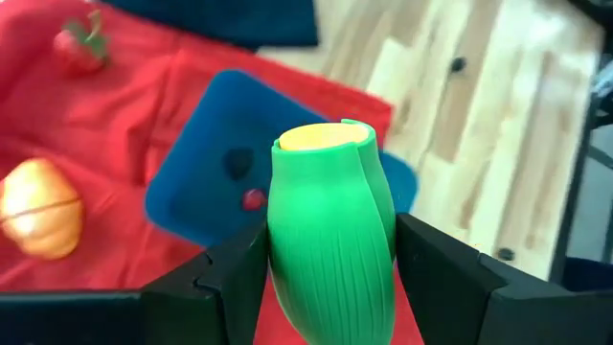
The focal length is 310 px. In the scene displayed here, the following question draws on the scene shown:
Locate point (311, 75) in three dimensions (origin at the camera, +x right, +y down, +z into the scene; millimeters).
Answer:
(4, -104, 323)

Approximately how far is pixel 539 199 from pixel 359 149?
42.8 cm

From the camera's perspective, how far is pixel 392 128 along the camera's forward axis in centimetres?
34.6

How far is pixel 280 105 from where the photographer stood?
0.829ft

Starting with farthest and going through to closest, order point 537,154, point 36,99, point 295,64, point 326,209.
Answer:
point 537,154
point 295,64
point 36,99
point 326,209

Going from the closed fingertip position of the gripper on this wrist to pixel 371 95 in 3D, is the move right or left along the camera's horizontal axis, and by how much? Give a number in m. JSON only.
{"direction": "right", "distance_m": 0.058}

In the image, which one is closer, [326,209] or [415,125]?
[326,209]

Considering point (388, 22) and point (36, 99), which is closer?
point (36, 99)

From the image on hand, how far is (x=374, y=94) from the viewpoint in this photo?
0.344 meters

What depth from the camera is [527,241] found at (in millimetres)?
390

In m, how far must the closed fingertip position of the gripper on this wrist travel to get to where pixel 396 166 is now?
0.173

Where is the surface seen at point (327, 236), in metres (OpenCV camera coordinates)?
(0.005, 0.017, 0.085)

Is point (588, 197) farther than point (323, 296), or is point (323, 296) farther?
point (588, 197)

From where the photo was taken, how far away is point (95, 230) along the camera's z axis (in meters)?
0.248

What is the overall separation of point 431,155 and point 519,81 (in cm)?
18.0

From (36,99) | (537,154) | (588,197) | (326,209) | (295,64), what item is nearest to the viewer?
(326,209)

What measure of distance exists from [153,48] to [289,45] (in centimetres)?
12.8

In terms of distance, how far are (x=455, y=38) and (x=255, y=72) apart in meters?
0.258

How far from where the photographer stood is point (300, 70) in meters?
0.320

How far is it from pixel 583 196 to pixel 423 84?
1.933 metres

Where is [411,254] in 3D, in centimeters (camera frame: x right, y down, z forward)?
(3.0, 2.3, 9.1)

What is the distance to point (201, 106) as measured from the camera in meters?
0.225

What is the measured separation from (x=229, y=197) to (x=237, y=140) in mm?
53

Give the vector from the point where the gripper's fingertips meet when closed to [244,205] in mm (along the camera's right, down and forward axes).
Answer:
(-68, 9, 176)

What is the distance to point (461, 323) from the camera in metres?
0.068

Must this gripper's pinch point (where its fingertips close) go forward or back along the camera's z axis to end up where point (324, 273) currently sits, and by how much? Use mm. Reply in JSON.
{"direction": "back", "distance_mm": 22}

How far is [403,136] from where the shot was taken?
1.147ft
